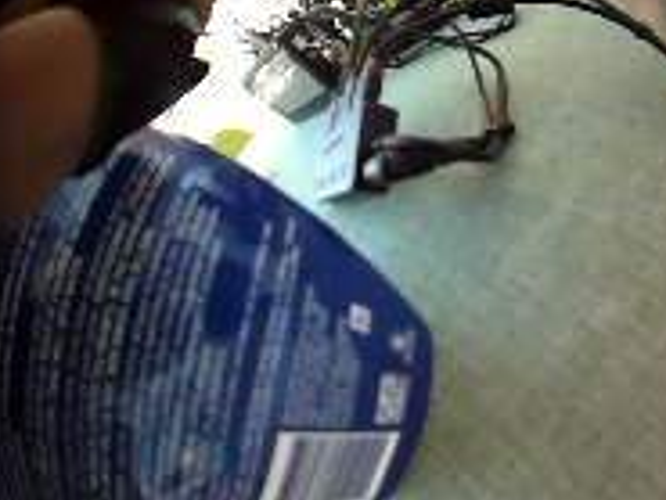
> what depth is the spot at (552,257) at
Answer in a sentence.
The z-distance from the camera to the spot at (552,257) is 3.4 in.
> depth check: the spot at (549,88) beyond the spot at (495,88)? Answer yes or no.
no
> Camera distance of the spot at (282,160)? Answer in a sentence.
The estimated depth of the spot at (282,160) from the camera is 13.8 in.
> In the actual world, the spot at (495,88) is how far from the spot at (282,160)? Answer in a sentence.
The segment joining the spot at (495,88) and the spot at (282,160) has a length of 10.2 in.
> Please tell me whether the spot at (559,311) or the spot at (466,145) is farther from the camera. Answer in a sentence.
When the spot at (559,311) and the spot at (466,145) are compared by camera distance, the farther is the spot at (466,145).
> what is distance between the spot at (559,311) and the spot at (549,88)
Answer in a sentence.
In the real scene, the spot at (559,311) and the spot at (549,88) are separated by 4.9 in, point to point.
